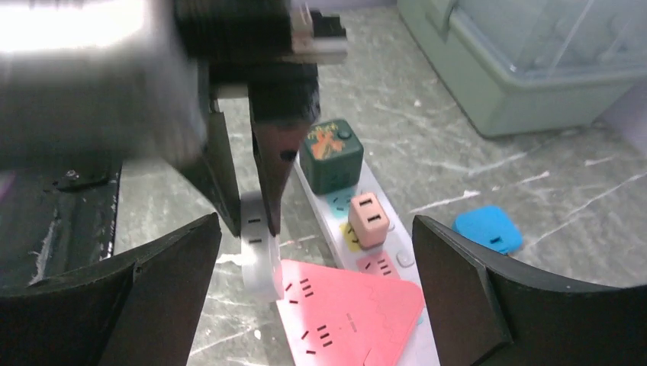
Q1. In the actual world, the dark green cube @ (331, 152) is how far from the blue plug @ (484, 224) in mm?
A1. Approx. 194 mm

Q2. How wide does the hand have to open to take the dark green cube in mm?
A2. Approx. 71 mm

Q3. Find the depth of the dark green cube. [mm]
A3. Approx. 332 mm

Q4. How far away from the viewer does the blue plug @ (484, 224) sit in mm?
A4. Approx. 374 mm

